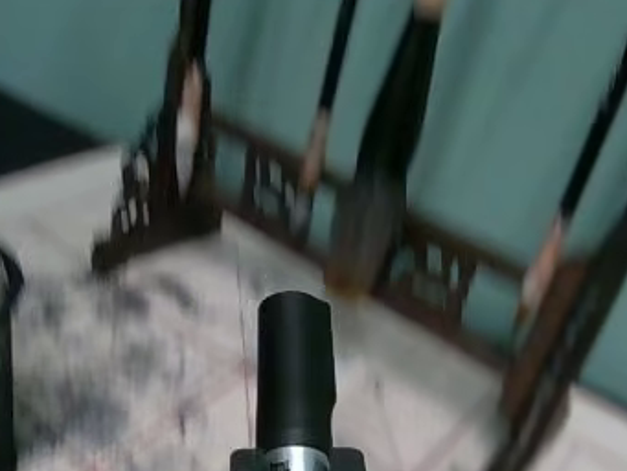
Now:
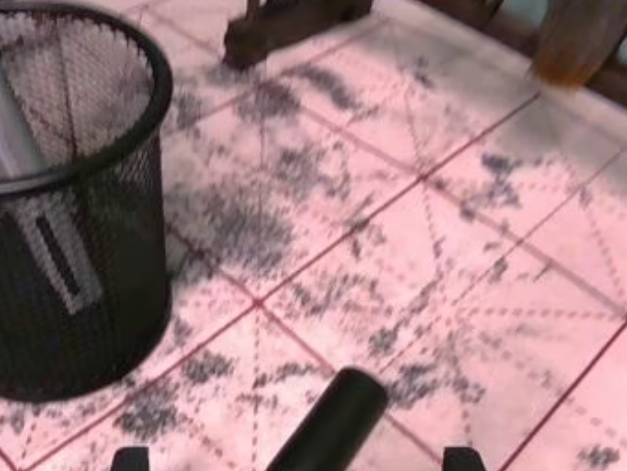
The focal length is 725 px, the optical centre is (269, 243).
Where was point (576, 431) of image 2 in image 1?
out of view
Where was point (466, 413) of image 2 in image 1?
out of view
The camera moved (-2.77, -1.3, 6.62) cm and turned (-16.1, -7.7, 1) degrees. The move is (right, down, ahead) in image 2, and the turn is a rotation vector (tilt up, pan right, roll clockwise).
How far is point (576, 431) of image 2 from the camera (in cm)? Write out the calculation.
Match in image 1: out of view, so can't triangulate
Estimated depth ~ 23.9 cm
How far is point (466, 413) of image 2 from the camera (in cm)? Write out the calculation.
Match in image 1: out of view, so can't triangulate
Estimated depth ~ 24.2 cm
